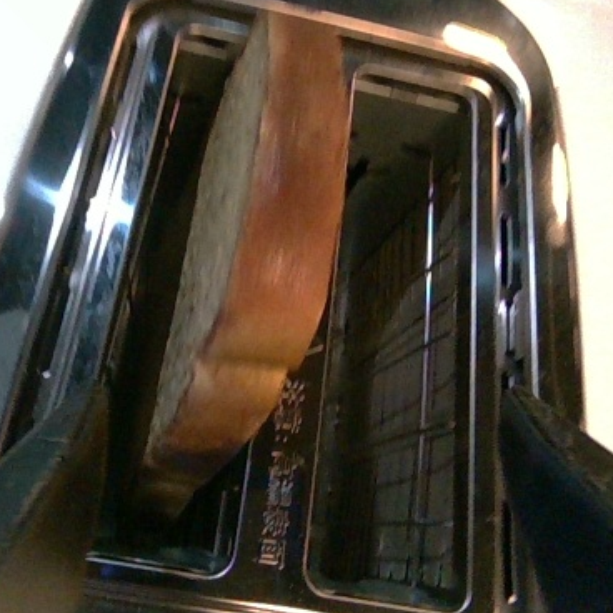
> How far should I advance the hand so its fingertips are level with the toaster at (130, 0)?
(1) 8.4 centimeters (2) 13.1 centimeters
2
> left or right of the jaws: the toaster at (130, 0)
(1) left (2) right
1
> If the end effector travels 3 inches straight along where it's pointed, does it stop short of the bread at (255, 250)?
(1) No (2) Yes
1
